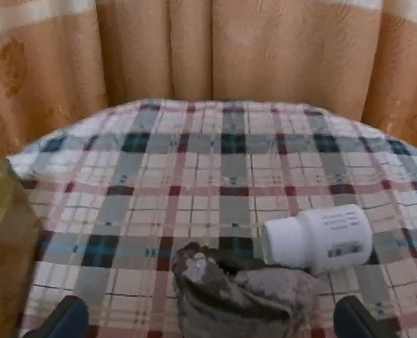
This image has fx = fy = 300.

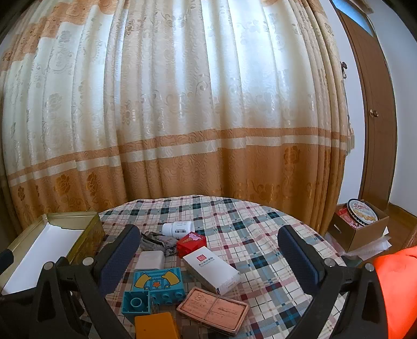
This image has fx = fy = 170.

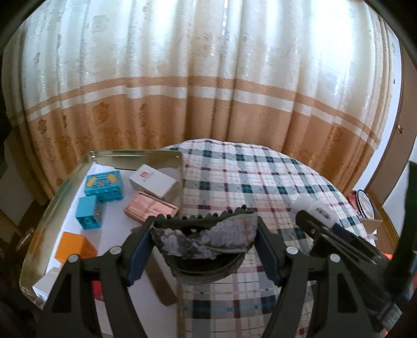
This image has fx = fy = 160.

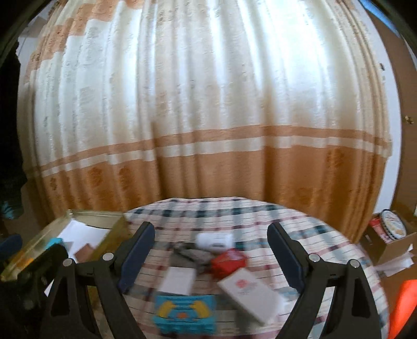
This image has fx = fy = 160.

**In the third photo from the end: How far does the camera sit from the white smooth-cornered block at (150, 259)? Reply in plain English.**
The depth is 21 cm.

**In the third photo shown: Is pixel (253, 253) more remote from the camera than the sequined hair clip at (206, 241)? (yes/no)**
yes

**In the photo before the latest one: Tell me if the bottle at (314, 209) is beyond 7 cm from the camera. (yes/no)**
yes

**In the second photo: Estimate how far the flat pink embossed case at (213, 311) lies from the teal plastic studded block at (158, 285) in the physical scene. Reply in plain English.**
About 7 cm.

